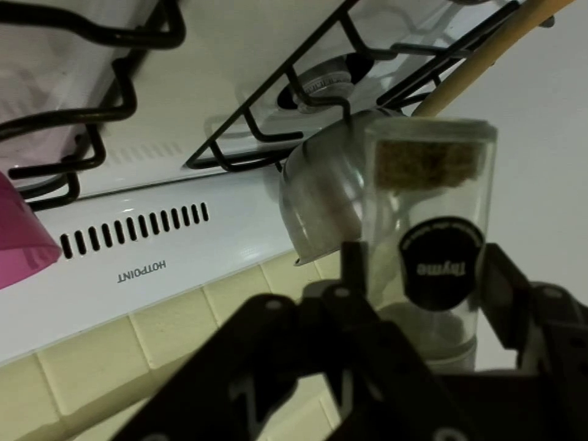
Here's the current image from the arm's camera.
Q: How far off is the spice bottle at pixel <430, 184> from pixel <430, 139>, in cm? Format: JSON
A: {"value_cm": 1.4}
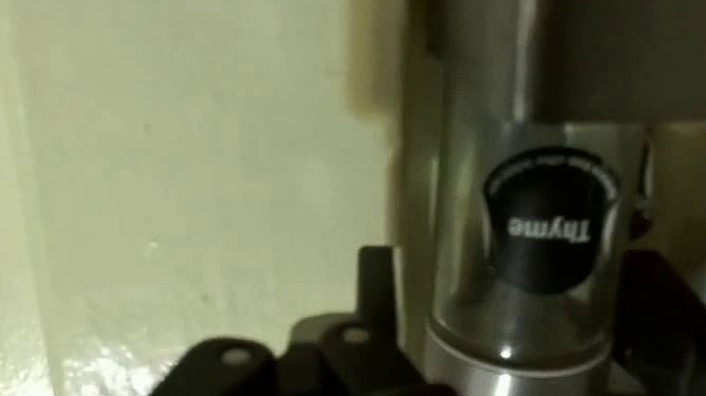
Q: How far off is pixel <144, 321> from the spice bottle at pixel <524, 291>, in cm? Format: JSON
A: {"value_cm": 8.6}
